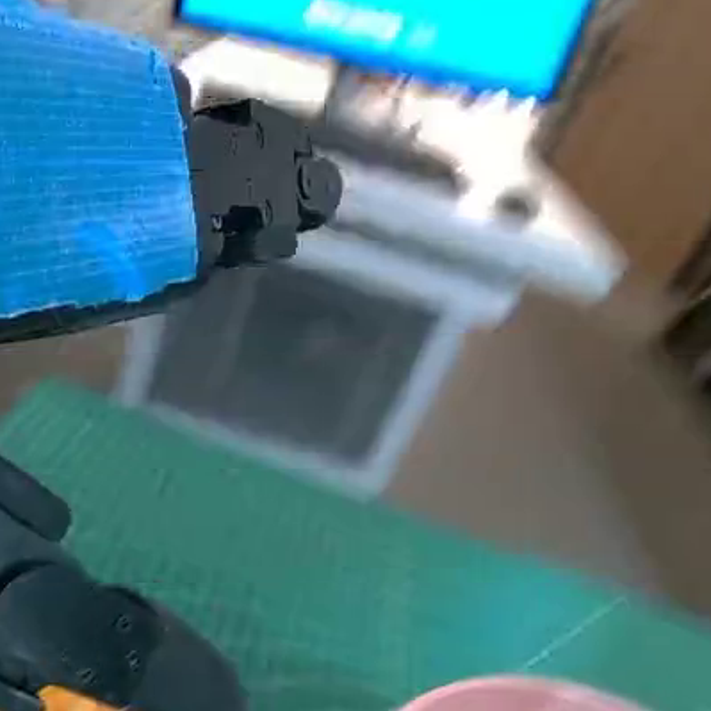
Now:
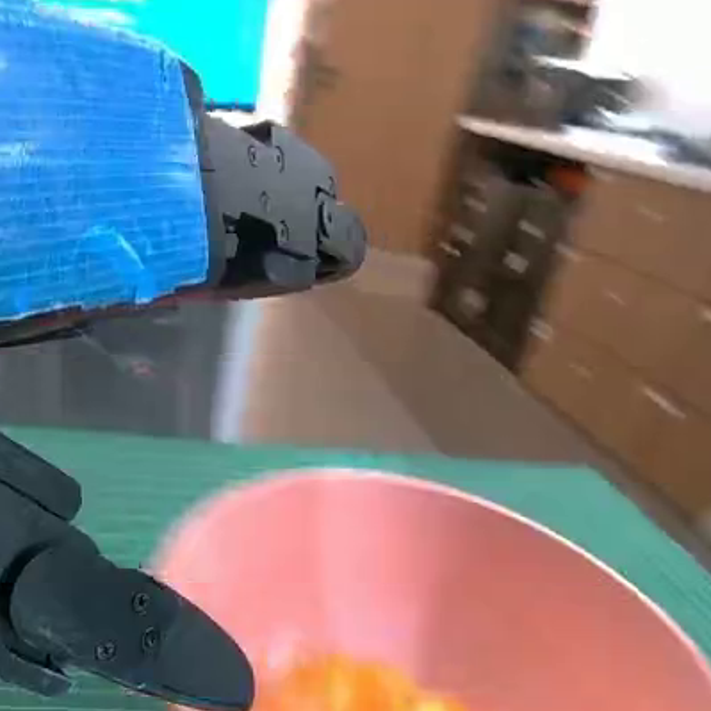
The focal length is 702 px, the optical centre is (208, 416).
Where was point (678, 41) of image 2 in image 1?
out of view
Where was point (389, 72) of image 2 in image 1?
[693, 62]
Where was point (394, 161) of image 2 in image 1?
[663, 169]
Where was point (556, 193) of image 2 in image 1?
out of view
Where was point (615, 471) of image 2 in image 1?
out of view
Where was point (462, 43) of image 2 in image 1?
out of view
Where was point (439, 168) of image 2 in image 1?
out of view
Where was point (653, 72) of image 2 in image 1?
out of view
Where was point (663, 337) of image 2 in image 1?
out of view
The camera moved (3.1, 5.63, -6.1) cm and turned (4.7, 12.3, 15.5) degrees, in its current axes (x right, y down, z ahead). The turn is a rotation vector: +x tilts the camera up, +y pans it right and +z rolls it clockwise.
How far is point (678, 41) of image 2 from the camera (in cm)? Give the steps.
In image 1: out of view, so can't triangulate
Depth ≈ 239.6 cm
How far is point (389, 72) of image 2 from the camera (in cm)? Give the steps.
In image 1: (693, 62)
Lens distortion: too large to triangulate
Depth ≈ 274.4 cm
